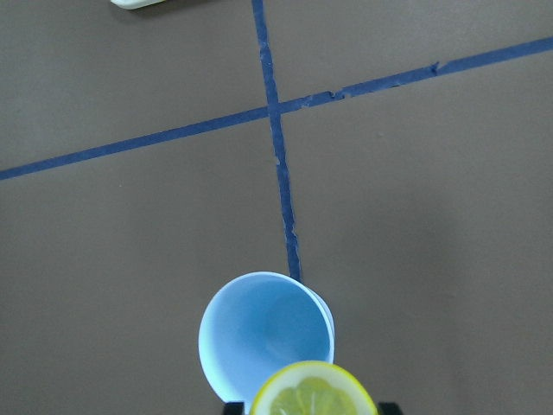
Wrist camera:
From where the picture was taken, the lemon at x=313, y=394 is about 152 millimetres away.
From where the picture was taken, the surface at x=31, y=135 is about 399 millimetres away.
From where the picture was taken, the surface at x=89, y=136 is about 380 millimetres away.
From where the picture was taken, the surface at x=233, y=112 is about 343 millimetres away.
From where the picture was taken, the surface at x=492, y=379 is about 261 millimetres away.
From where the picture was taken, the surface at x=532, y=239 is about 269 millimetres away.
